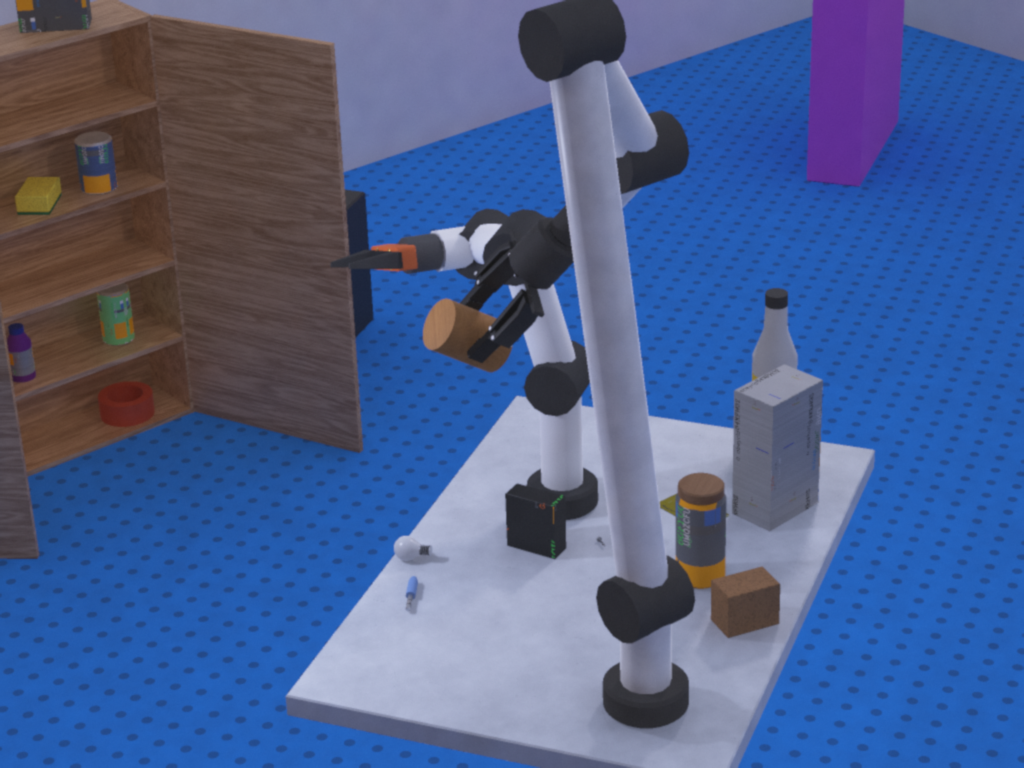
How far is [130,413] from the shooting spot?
15.430ft

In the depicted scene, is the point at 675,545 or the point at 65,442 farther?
the point at 65,442

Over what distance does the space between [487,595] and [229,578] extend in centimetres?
154.0

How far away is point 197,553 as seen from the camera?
4.286 meters

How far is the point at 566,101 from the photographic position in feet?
7.415

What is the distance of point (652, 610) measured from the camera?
2437 millimetres

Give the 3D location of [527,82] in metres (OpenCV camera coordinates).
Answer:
(0.043, -0.842, 6.254)

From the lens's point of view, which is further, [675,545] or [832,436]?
[832,436]

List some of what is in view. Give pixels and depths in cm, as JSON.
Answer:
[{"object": "box", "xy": [745, 602], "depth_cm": 264.1}]

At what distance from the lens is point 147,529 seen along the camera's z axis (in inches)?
172.00

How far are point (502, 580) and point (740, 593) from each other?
1.039 feet

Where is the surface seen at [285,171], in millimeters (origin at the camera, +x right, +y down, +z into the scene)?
(-442, -415, 4374)

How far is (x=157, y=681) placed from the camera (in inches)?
154.28

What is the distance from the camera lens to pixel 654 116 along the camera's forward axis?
2.433 meters

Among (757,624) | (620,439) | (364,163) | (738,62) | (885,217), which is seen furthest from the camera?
(738,62)

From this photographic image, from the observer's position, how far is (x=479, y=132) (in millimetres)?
6159

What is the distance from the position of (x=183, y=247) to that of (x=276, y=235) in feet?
0.808

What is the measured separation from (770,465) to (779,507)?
2.80 inches
